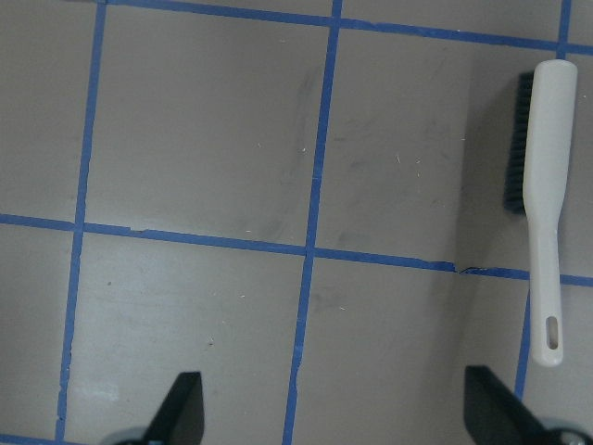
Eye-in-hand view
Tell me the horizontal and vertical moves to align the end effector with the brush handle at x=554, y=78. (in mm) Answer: 220 mm right / 166 mm up
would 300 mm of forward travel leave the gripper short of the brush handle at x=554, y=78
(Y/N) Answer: N
